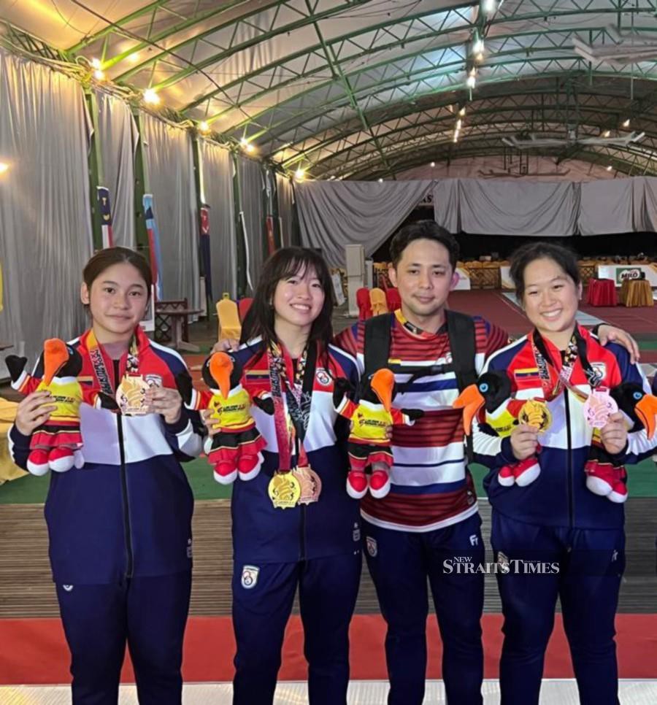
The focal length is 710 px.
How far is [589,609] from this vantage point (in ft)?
6.04

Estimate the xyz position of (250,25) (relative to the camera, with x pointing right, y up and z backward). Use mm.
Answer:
(-1223, 5152, -11164)

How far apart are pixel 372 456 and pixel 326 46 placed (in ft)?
41.6

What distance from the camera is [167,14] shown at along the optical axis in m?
10.0

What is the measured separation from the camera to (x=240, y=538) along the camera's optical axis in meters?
1.81

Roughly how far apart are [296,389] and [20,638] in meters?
1.80

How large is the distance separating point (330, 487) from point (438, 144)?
88.1ft

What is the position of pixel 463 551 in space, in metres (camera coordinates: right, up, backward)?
(0.36, -0.54, -1.91)

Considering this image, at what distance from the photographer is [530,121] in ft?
77.4

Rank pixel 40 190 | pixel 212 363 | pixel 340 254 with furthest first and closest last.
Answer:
1. pixel 340 254
2. pixel 40 190
3. pixel 212 363

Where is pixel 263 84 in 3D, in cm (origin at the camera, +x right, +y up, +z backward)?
(-131, 546, -1444)

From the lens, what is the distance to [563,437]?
1.84 meters

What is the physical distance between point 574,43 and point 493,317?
208 inches

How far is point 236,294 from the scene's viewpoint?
17.4m

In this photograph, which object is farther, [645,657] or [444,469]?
[645,657]

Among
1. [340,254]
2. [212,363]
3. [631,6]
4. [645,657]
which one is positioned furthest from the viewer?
[340,254]

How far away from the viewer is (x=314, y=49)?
42.7 ft

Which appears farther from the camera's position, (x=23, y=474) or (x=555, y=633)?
(x=23, y=474)

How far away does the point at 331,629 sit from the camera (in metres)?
1.83

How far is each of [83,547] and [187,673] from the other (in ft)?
3.45

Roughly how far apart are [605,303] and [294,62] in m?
8.66

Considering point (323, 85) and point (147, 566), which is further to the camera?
point (323, 85)

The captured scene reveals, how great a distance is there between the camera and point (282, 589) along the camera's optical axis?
1.78 meters
